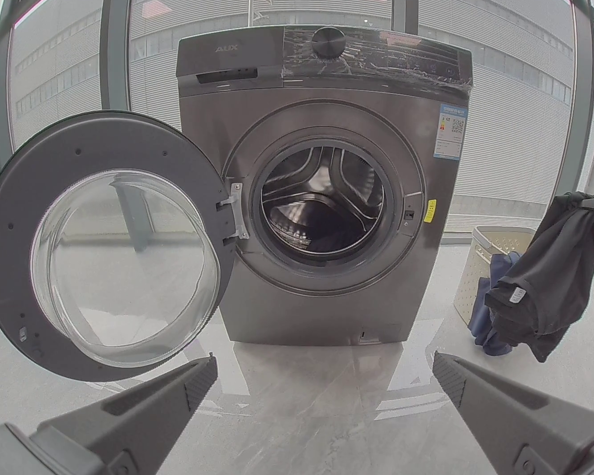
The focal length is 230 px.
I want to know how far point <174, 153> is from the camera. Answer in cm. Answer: 34.2 centimeters from the camera.
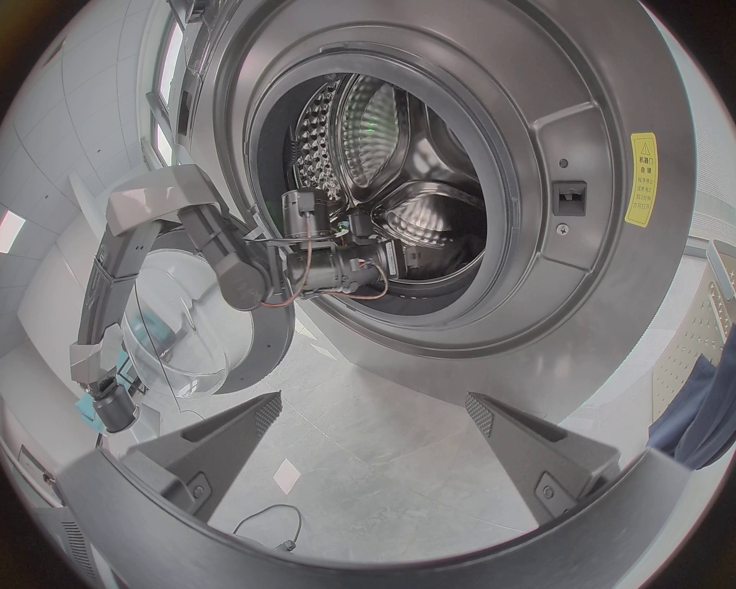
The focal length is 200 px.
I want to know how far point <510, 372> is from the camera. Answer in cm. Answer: 21.7 centimeters from the camera.
